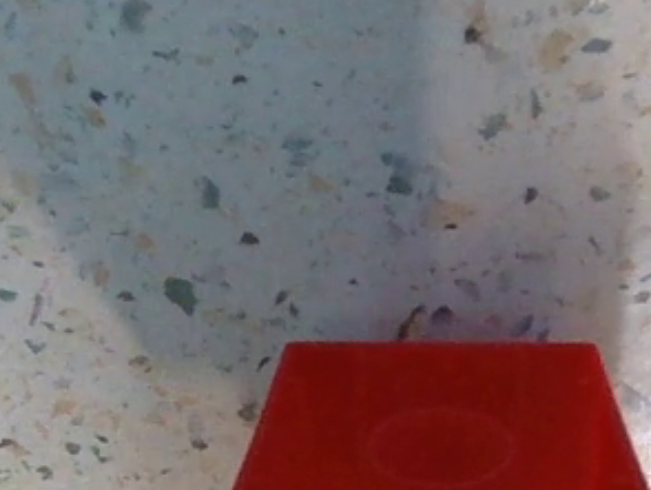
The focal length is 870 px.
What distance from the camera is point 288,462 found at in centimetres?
7.1

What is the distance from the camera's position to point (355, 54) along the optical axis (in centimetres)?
8.6

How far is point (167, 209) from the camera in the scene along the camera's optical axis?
0.093 metres

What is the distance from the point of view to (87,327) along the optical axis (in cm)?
9.9

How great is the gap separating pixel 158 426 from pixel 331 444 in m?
0.035

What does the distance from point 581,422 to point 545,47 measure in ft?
0.119

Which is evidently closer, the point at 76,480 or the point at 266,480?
the point at 266,480

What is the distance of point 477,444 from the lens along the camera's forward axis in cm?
7.2

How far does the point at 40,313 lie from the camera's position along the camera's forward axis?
99mm

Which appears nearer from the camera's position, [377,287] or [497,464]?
[497,464]

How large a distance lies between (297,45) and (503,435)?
42mm

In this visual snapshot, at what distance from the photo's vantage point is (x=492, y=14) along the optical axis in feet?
0.274

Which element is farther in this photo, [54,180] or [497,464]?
[54,180]

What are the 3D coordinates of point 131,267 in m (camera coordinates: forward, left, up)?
(0.096, 0.021, -0.003)

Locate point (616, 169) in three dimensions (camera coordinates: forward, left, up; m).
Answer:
(0.087, -0.030, 0.008)

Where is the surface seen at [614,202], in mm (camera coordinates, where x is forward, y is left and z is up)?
(88, -30, 4)

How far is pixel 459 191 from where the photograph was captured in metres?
0.089

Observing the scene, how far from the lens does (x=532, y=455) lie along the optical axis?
70 millimetres

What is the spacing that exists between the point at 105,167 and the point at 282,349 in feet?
0.087

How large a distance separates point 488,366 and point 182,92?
4.0cm

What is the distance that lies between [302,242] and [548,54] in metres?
0.031
